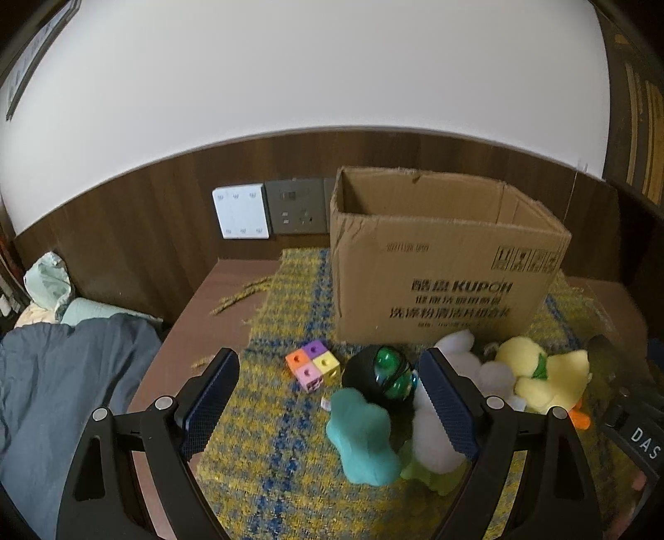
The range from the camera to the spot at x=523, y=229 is 163mm.
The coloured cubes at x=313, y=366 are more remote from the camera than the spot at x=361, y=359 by 34mm.
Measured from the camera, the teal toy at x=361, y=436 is 142mm away.
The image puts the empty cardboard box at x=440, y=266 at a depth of 196mm.
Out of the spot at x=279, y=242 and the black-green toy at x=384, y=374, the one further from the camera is the spot at x=279, y=242.
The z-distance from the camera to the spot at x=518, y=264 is 183mm.
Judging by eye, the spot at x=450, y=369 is 86mm from the camera.
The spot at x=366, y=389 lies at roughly 186mm from the camera.
